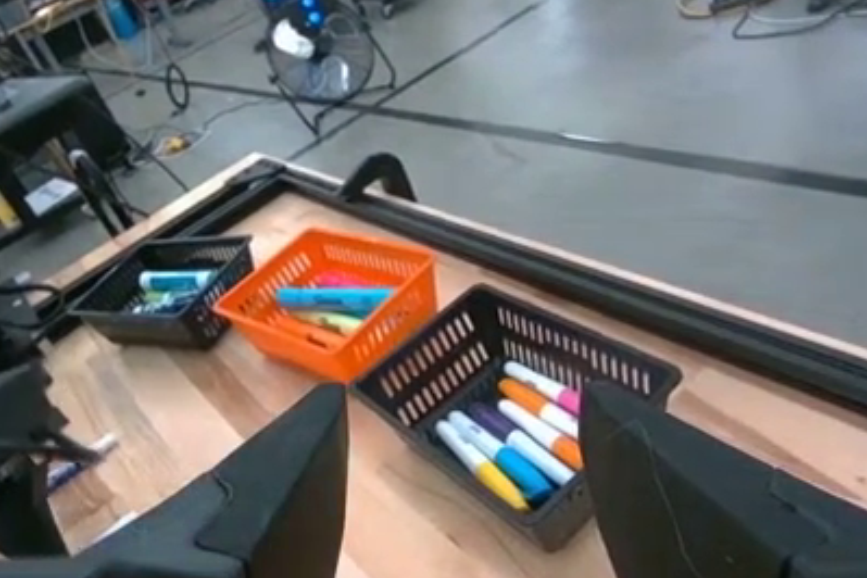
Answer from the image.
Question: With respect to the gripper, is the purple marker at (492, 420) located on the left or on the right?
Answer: right

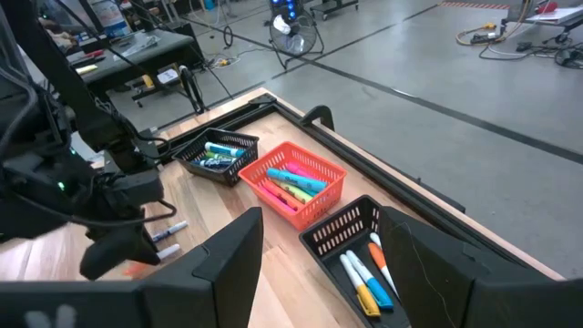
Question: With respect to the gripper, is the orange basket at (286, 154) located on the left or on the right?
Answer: left

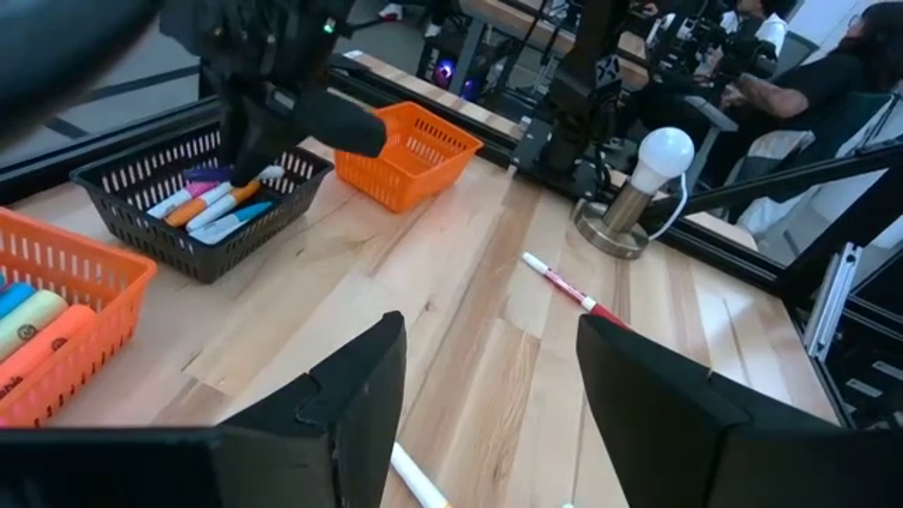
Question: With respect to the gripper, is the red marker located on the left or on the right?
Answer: right

